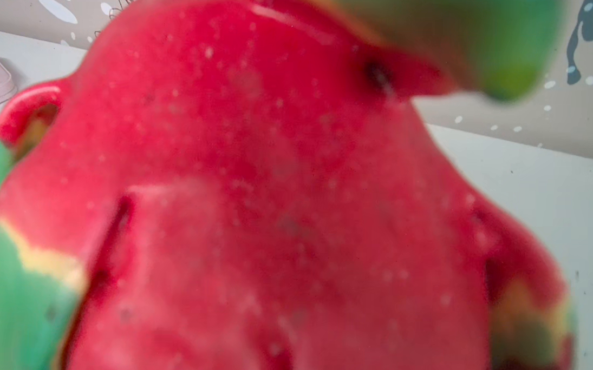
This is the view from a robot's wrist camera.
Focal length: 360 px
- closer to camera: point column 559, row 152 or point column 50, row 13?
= point column 50, row 13
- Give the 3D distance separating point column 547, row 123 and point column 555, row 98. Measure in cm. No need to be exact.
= 4
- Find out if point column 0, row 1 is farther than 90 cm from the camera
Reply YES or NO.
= NO
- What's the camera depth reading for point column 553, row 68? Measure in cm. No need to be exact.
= 53
